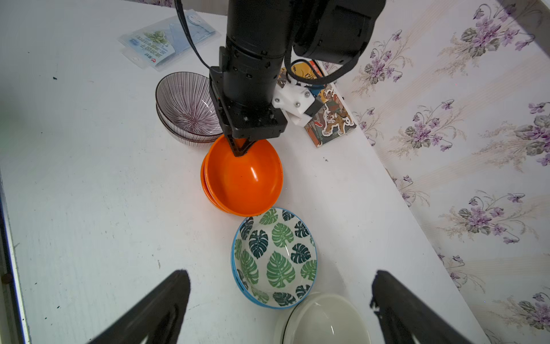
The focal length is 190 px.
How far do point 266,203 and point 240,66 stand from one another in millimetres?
173

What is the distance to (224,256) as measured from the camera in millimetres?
292

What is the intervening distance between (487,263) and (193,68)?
810 millimetres

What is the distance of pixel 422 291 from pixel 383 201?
20.3 centimetres

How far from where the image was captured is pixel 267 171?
0.312m

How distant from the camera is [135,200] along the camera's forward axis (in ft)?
0.885

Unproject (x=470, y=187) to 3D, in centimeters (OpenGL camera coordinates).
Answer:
(46.5, -3.7, -46.3)

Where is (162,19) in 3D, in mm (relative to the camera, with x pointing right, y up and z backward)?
(-249, 306, -417)

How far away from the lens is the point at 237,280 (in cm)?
22.9

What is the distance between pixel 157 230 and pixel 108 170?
104 mm

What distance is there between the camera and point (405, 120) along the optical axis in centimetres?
53.3

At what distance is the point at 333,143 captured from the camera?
508 mm

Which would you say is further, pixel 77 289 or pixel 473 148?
pixel 473 148

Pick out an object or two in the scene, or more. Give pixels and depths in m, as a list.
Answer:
- leaf-print bowls [273, 256]: 0.302 m

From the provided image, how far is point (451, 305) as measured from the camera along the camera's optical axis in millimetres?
468

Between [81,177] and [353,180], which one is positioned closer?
[81,177]

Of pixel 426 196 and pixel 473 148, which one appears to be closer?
pixel 473 148

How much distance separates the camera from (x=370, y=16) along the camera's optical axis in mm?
168
